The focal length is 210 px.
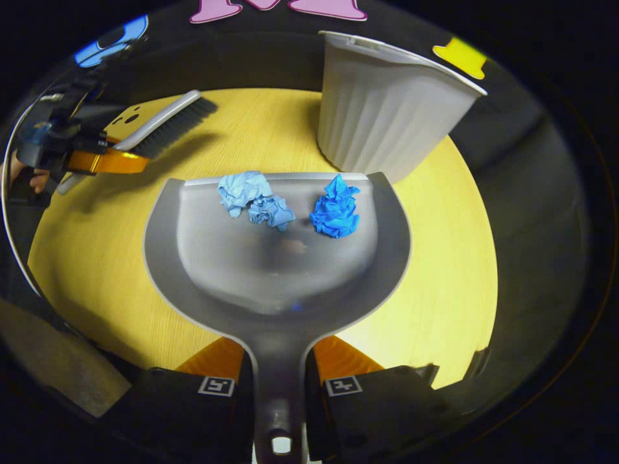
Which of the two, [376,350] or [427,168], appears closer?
[376,350]

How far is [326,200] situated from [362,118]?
93 mm

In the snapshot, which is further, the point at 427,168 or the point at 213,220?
the point at 427,168

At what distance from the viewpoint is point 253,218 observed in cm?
17.7

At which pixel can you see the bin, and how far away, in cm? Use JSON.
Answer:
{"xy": [383, 103], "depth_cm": 12.8}

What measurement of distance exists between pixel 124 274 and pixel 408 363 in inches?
13.24

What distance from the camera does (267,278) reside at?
16.3cm

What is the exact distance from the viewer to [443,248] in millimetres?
220

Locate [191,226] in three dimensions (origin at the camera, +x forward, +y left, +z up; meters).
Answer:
(0.167, 0.107, 0.006)

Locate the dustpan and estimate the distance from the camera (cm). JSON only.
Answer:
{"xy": [275, 270], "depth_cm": 16.7}

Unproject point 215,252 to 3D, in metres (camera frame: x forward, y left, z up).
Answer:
(0.163, 0.081, -0.021)

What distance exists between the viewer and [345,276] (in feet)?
0.55

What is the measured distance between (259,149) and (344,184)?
0.15m

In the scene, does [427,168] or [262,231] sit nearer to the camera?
[262,231]

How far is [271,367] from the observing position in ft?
0.28

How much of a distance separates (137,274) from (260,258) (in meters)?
0.15

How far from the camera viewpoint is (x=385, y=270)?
0.15 meters

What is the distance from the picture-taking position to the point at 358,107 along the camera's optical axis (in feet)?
0.48

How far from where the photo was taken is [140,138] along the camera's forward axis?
0.12 metres
